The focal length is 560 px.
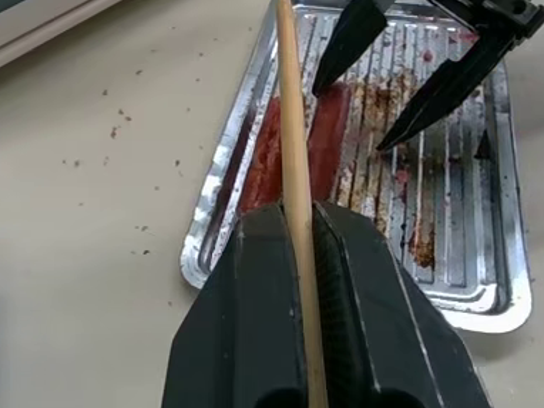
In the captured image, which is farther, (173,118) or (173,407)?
(173,118)

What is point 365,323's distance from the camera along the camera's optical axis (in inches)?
2.61

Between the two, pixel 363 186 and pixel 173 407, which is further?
pixel 363 186

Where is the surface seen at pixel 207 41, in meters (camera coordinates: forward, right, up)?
(0.345, -0.041, 0.102)

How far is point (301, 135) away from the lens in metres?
0.12

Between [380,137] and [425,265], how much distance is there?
0.08 m

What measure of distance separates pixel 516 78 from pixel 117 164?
8.43 inches

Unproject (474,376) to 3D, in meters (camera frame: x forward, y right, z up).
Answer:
(0.065, 0.023, -0.020)

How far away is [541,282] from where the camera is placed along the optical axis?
0.22 meters

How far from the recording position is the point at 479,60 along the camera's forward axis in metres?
0.24

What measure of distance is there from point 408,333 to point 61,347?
18.5 centimetres

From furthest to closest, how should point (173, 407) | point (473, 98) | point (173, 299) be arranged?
point (473, 98) → point (173, 299) → point (173, 407)

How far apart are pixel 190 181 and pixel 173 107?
59 millimetres

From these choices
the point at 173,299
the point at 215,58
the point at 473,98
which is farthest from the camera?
the point at 215,58

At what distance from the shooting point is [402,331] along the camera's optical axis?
0.07 meters

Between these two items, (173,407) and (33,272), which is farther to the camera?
(33,272)

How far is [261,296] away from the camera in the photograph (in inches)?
2.73

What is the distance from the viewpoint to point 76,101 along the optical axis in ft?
1.04

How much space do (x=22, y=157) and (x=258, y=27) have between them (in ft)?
0.54

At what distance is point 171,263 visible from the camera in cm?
23.8

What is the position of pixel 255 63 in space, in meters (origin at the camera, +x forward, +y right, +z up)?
(0.321, -0.010, 0.082)

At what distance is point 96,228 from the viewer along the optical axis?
0.25 m

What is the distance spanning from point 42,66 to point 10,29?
44mm
